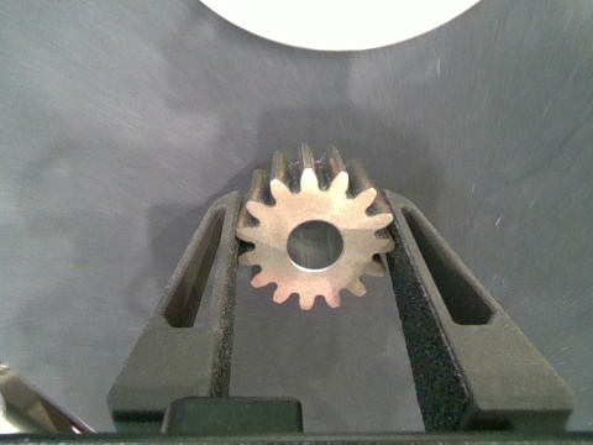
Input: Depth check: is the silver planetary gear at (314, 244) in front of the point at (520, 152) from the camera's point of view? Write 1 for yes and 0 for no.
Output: 1
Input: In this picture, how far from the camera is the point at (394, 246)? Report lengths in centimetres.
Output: The camera is 10.7cm from the point at (394, 246).
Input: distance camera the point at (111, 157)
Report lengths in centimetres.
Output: Estimated at 14.1cm.
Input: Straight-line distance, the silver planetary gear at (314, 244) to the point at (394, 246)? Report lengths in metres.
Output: ~0.025m
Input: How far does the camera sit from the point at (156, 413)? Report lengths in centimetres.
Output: Close to 6.1cm.
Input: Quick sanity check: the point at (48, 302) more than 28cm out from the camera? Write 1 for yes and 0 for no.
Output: 0
